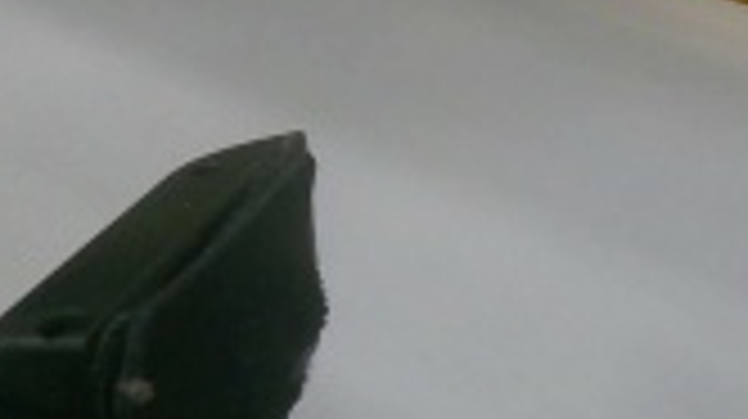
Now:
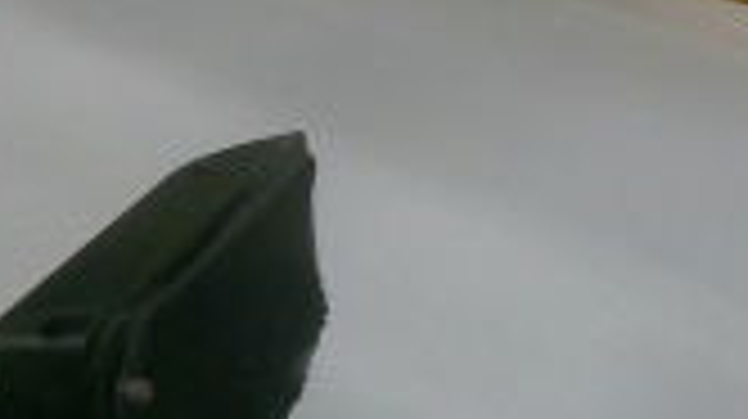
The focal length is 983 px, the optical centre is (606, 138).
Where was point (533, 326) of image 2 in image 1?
[539, 325]
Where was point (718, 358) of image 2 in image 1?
[722, 357]
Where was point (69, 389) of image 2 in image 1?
on the gripper
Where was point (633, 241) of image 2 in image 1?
[637, 240]
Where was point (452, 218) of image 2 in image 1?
[458, 218]
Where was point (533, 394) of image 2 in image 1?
[540, 392]
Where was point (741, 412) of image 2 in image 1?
[745, 410]
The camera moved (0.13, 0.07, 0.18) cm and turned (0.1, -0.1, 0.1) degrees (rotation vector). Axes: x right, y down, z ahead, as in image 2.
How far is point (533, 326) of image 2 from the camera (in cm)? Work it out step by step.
Same point in image 1: (539, 325)
Lens distortion: small
With the camera's turn undone = (539, 325) rotated by (-0.1, 0.1, -0.1) degrees = (541, 327)
Shift in x = 541 - 533 = 8 px, too small to triangulate
Depth: about 20.0 cm
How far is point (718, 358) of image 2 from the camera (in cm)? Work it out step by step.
Same point in image 1: (722, 357)
Lens distortion: small
With the camera's turn undone = (722, 357) rotated by (-0.1, 0.1, -0.1) degrees = (724, 359)
Shift in x = 724 - 718 = 6 px, too small to triangulate
Depth: about 19.7 cm
